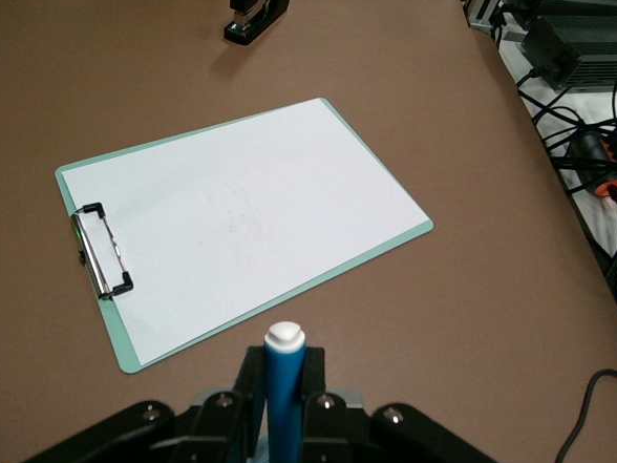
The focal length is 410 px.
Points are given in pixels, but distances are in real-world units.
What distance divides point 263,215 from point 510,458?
0.280 metres

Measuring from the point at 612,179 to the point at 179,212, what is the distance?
482 mm

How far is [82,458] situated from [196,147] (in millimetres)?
368

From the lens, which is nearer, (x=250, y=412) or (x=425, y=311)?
(x=250, y=412)

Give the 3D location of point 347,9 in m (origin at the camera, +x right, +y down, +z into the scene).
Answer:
(0.064, -0.358, 0.647)

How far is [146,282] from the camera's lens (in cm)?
33.4

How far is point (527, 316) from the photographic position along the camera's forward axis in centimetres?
36.7

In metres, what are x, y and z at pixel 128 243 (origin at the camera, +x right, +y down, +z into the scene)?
(-0.156, 0.010, 0.353)

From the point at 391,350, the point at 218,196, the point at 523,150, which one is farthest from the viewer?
the point at 523,150

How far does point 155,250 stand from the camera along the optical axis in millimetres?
353

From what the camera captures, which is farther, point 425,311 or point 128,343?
point 425,311

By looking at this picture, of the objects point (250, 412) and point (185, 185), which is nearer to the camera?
point (250, 412)

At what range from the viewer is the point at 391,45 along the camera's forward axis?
0.603 meters

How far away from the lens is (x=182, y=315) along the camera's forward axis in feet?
1.058

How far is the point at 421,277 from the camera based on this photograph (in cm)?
37.6

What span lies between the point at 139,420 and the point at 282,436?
0.066 meters

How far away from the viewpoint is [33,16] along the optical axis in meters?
0.525

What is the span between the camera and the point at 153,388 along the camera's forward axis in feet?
0.957

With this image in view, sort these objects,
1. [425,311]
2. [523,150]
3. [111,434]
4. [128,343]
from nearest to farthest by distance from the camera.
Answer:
[111,434]
[128,343]
[425,311]
[523,150]

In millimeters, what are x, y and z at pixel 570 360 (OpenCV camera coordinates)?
(227, 112, 347)

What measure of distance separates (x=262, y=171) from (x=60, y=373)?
0.807ft

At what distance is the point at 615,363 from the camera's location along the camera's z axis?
1.153ft

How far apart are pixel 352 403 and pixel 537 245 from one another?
0.282 metres
